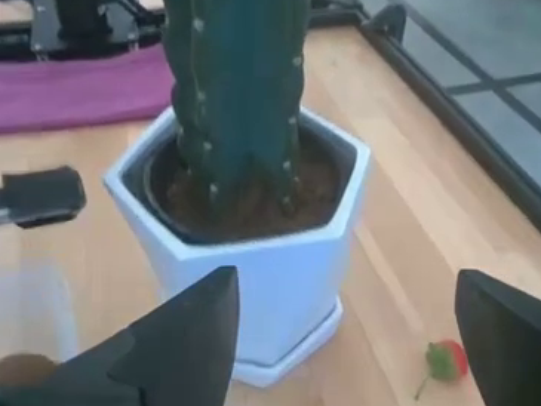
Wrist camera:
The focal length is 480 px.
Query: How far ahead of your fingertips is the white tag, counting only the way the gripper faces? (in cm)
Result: I don't see the white tag anywhere in the frame.
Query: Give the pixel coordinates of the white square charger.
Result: This image doesn't seem to have a white square charger in it.
